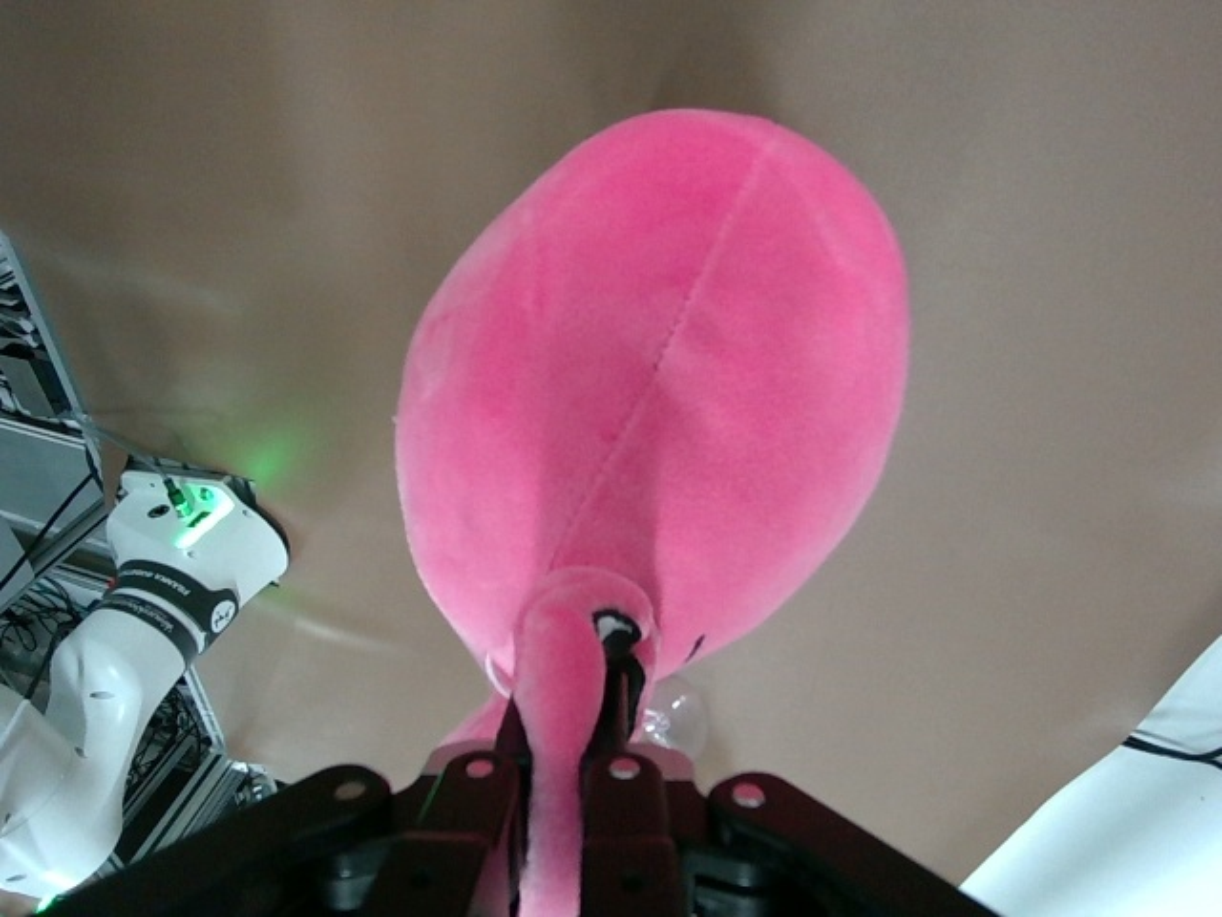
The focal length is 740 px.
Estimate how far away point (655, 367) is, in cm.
16.7
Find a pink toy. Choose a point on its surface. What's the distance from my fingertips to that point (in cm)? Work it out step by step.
Where the fingertips would meet: pixel (569, 746), depth ≈ 16.4 cm
Pink toy: pixel (659, 362), depth ≈ 16.7 cm
Ahead = object depth - fingertip depth = 16.7 - 16.4 = 0.3 cm
Right of the fingertips ≈ 2.0 cm
Down from the fingertips ≈ -8.6 cm
Straight-line distance = sqrt(ahead^2 + right^2 + down^2) = sqrt(0.3^2 + 2.0^2 + (-8.6)^2) = 8.8 cm
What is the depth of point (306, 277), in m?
0.65
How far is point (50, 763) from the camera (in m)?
0.67
